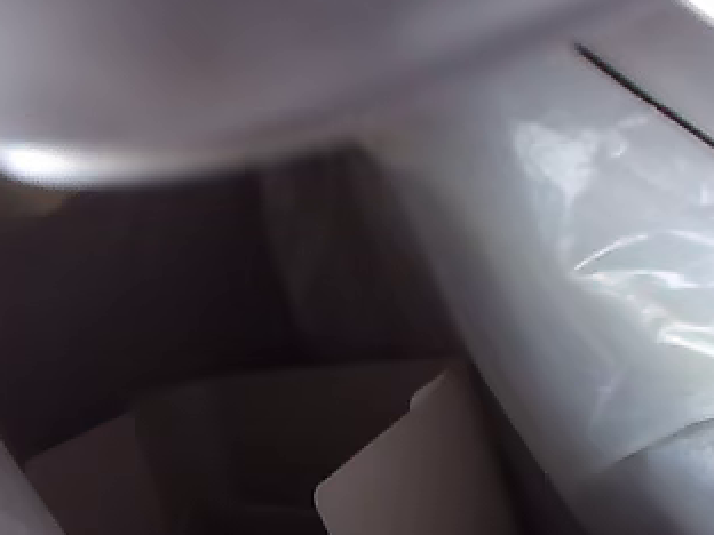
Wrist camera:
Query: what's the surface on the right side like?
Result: shiny, with wrinkles and creases
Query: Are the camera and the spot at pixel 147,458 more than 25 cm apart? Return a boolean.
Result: True
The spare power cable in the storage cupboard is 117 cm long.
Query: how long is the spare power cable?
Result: 117 cm
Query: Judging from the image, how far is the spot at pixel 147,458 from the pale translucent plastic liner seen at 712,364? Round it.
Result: 34 cm.
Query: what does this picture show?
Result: A close-up view into a dark space with glossy pale plastic on the right and what looks like an open carton at the bottom.
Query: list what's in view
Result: Pale plastic sheeting, an open carton-like thing with flaps, and a blurry pale shape across the top.
